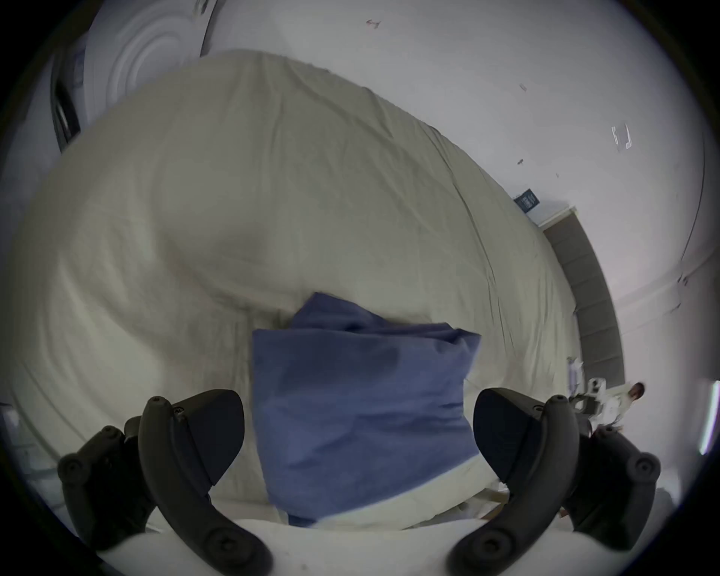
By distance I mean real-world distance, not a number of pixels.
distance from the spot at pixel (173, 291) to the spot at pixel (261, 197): 136 mm
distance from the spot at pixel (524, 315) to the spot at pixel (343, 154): 480 mm
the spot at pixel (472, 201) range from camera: 455 mm
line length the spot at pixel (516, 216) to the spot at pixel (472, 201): 361 mm
